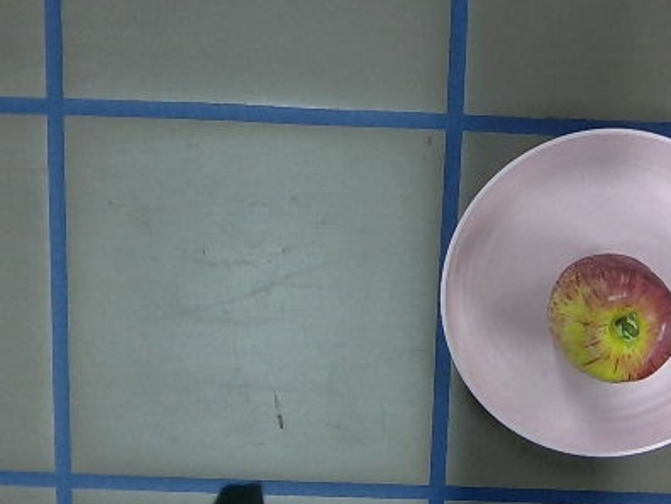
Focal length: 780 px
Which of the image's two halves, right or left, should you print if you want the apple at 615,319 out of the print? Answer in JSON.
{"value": "left"}
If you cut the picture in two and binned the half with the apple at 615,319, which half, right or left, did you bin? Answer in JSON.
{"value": "right"}
